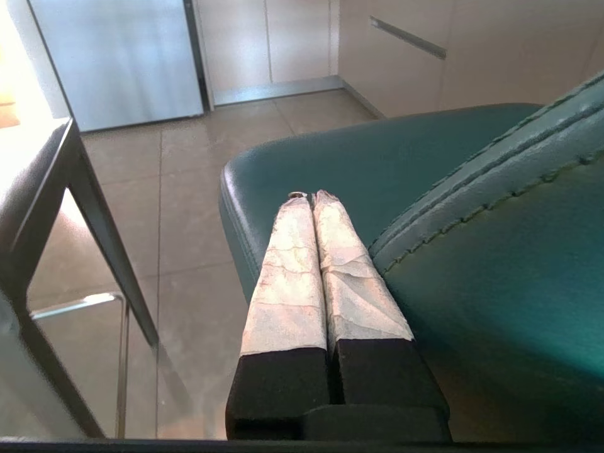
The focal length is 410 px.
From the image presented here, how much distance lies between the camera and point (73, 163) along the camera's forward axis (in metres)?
0.566

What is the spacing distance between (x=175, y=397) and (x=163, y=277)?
1.302 feet

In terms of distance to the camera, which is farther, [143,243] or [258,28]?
[258,28]

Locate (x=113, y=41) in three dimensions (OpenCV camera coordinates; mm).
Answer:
(-840, -823, 1765)

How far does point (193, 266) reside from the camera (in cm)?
121.4

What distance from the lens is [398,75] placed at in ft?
4.166

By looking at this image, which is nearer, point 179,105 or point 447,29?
point 447,29

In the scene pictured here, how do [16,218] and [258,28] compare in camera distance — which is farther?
[258,28]

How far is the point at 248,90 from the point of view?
2227 mm

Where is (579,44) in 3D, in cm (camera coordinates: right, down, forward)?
(47.5, -31.2, 72.3)

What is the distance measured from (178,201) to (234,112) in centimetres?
82.0

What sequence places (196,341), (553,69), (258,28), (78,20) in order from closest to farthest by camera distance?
1. (553,69)
2. (196,341)
3. (78,20)
4. (258,28)

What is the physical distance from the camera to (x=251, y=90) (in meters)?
2.232

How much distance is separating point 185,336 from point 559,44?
99.9 cm

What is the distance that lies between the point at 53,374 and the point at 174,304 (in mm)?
707

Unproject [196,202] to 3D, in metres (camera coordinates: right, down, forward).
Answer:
(-0.390, -0.087, 1.486)

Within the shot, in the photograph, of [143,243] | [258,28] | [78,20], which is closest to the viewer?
[143,243]

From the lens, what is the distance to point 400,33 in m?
1.204

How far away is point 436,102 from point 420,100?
0.076 meters

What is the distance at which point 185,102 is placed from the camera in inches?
81.73

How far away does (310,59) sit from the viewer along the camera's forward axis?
2167 millimetres

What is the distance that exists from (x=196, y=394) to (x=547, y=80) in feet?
3.138

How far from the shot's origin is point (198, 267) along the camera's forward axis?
3.965 ft
